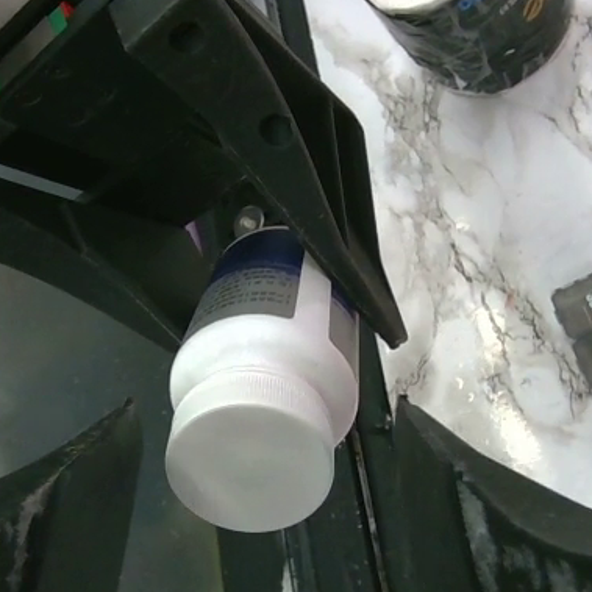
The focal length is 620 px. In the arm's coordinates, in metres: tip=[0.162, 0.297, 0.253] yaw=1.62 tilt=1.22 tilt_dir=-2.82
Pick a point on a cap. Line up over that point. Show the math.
Cap: pixel (249, 461)
Where the gripper would land: (268, 417)
Error right in the image ≈ 0.001 m
Error up in the image ≈ -0.011 m
Image right, in the arm's axes = (cos(yaw), sin(yaw)) = (cos(1.62), sin(1.62)) = (-0.049, 0.999)
Image up, in the arm's axes = (-sin(yaw), cos(yaw)) = (-0.999, -0.049)
Move = error right · image right + error up · image up = 0.001 · (-0.049, 0.999) + (-0.011) · (-0.999, -0.049) = (0.011, 0.002) m
Goal = tip + move = (0.162, 0.297) + (0.011, 0.002) = (0.173, 0.299) m
Distance to move = √(0.011² + 0.002²) = 0.011 m
Lined up before moving (within 0.02 m)? 0.011 < 0.02, so yes
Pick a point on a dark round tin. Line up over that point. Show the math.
Dark round tin: pixel (488, 35)
Where the gripper would land: (268, 417)
Error right in the image ≈ 0.015 m
Error up in the image ≈ 0.226 m
Image right, in the arm's axes = (cos(yaw), sin(yaw)) = (cos(1.62), sin(1.62)) = (-0.049, 0.999)
Image up, in the arm's axes = (-sin(yaw), cos(yaw)) = (-0.999, -0.049)
Move = error right · image right + error up · image up = 0.015 · (-0.049, 0.999) + 0.226 · (-0.999, -0.049) = (-0.227, 0.004) m
Goal = tip + move = (0.162, 0.297) + (-0.227, 0.004) = (-0.065, 0.301) m
Distance to move = √((-0.227)² + 0.004²) = 0.227 m
Lined up before moving (within 0.02 m)? 0.227 ≥ 0.02, so no
